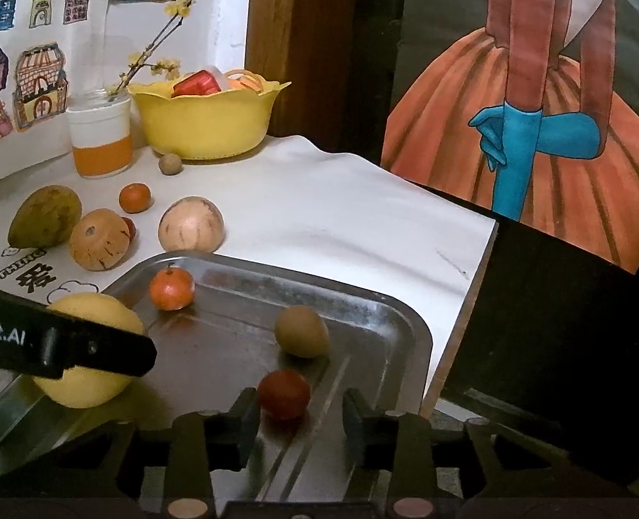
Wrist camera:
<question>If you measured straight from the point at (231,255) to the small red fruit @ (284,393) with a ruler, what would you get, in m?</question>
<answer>0.161 m.</answer>
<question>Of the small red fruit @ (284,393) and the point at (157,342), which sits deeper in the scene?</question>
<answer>The point at (157,342).</answer>
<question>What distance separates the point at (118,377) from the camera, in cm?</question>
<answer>15.6 cm.</answer>
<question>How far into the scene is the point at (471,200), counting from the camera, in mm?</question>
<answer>721 mm.</answer>
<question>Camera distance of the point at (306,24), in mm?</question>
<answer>541 mm.</answer>
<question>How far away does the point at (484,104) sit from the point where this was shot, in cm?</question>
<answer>62.4 cm.</answer>
